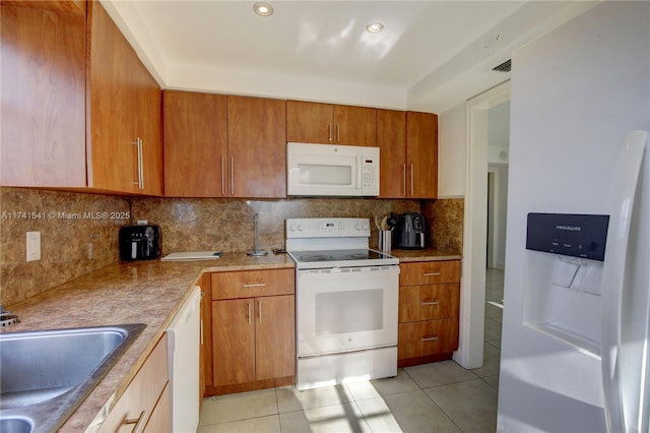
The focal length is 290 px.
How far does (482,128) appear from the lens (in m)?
2.32

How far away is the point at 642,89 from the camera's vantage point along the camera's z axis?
0.84m

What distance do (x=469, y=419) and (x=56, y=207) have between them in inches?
99.3

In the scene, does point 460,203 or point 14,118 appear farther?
point 460,203

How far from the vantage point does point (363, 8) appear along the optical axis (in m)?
1.50

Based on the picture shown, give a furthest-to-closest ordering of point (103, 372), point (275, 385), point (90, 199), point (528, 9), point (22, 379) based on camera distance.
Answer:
1. point (275, 385)
2. point (90, 199)
3. point (528, 9)
4. point (22, 379)
5. point (103, 372)

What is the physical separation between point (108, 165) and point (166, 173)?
0.88 m

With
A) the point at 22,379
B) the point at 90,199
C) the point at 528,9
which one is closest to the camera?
the point at 22,379

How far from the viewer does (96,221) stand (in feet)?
5.89

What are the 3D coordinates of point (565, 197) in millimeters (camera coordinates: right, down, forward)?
(854, -67, 1040)

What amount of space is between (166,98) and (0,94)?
1155mm

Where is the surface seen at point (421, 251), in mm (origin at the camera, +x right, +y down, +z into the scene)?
(843, 304, 2543)

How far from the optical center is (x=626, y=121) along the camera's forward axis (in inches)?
34.2

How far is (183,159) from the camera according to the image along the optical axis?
2123mm

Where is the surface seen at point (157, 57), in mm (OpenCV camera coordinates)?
(-1062, -1010, 1859)

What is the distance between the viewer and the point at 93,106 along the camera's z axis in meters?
1.13

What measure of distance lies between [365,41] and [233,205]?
160 cm

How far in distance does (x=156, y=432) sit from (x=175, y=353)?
0.24 metres

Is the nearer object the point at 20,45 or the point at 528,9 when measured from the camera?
the point at 20,45

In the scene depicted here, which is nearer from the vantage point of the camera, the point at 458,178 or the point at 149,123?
the point at 149,123

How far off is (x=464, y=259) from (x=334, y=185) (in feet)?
3.94

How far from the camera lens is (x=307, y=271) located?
1.99 metres

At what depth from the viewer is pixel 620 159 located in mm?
833
